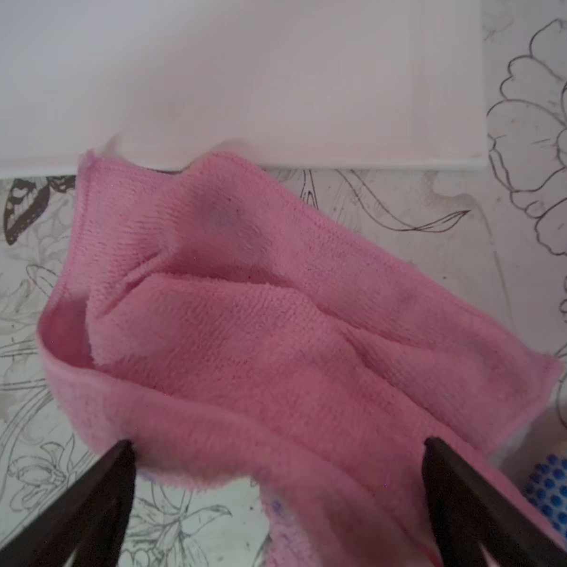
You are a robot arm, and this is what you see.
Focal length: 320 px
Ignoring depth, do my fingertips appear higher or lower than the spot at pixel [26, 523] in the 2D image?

Higher

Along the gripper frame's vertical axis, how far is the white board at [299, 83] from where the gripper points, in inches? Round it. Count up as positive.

4

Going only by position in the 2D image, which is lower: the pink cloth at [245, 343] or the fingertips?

The fingertips

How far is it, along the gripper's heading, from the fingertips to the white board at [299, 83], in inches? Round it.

4

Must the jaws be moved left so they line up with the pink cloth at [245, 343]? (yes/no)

Yes

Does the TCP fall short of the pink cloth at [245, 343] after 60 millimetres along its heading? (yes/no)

No

